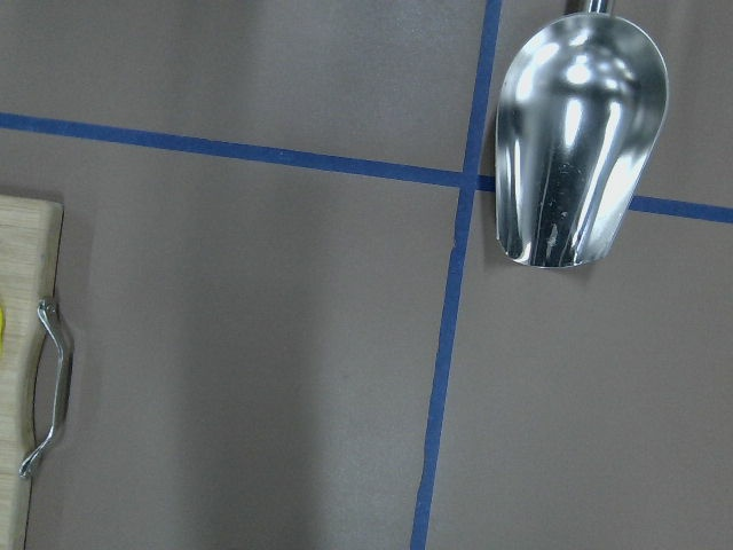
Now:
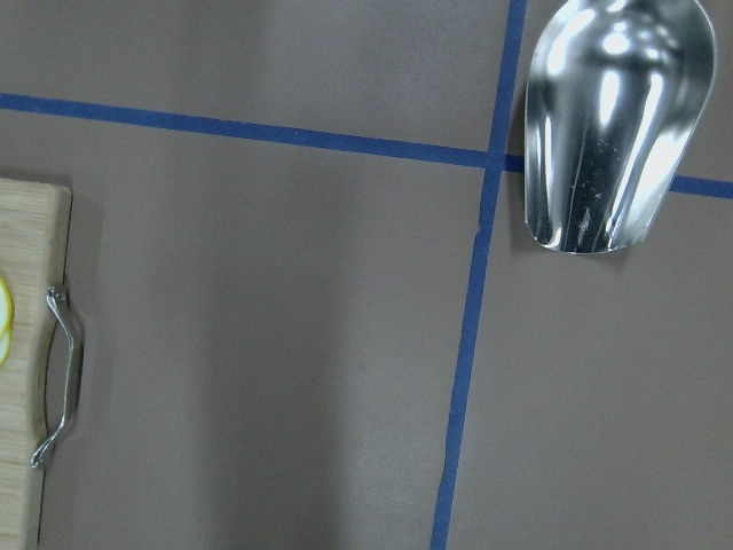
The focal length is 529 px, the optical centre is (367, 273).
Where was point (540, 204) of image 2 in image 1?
[510, 221]
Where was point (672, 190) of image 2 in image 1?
[631, 209]
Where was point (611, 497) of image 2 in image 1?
[580, 498]
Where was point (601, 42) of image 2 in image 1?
[565, 73]
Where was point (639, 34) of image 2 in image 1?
[599, 66]
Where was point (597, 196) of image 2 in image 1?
[563, 214]
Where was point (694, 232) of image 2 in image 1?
[653, 247]
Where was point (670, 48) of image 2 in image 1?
[627, 79]
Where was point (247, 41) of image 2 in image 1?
[235, 66]
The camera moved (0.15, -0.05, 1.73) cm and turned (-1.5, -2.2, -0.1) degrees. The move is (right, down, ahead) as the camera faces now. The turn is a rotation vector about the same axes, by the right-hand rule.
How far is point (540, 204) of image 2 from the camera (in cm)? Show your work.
Match in image 1: (510, 221)
Lens distortion: small
With the camera's turn undone = (510, 221) rotated by (1.5, 2.2, 0.1) degrees = (533, 207)
Disparity in x = 533 − 540 = -7 px, too small to triangulate
Estimated depth ≈ 31.0 cm
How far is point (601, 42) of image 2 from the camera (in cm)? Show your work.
Match in image 1: (565, 73)
Lens distortion: small
With the camera's turn undone = (565, 73) rotated by (1.5, 2.2, 0.1) degrees = (591, 54)
Disparity in y = 54 − 42 = 12 px
Pixels from centre = 54 − 273 = -219 px
Depth = (focal length × move down − pixels from centre × move ahead) ÷ disparity = (529 × (-0.05) − (-219) × 1.73) ÷ 12 = (-26.45 − (-378.87)) ÷ 12 = 352.42 ÷ 12 = 29.4 cm
